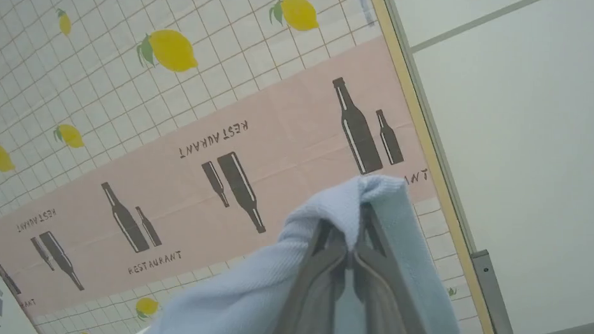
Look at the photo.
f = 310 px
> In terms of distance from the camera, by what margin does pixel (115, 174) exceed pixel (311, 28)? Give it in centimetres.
20.0 cm
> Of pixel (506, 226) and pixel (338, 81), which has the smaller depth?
Pixel (338, 81)
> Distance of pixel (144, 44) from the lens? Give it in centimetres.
66.6 cm
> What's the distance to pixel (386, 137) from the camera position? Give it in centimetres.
56.4 cm
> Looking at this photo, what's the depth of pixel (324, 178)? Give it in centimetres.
61.8 cm
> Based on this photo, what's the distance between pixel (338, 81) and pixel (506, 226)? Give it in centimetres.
53.4 cm
